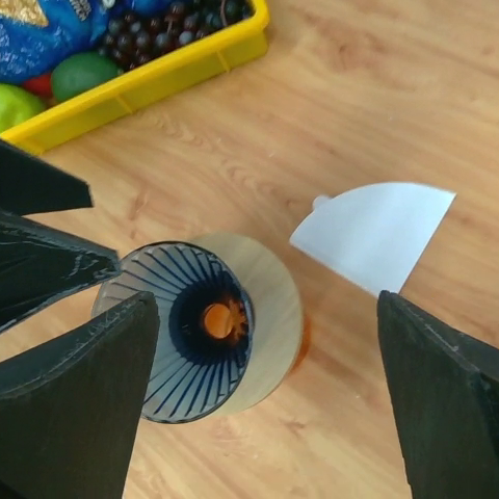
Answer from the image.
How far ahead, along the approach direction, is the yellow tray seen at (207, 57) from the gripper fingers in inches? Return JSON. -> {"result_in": 14.6}
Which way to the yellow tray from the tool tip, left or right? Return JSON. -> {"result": "left"}
